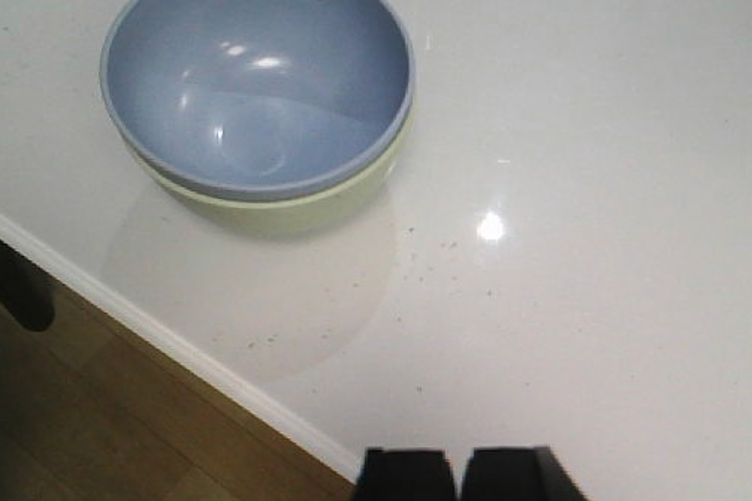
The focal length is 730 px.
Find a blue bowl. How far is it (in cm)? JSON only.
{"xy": [259, 80], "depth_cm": 38.2}
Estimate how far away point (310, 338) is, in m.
0.34
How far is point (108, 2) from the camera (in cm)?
42.9
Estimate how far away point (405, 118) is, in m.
0.33
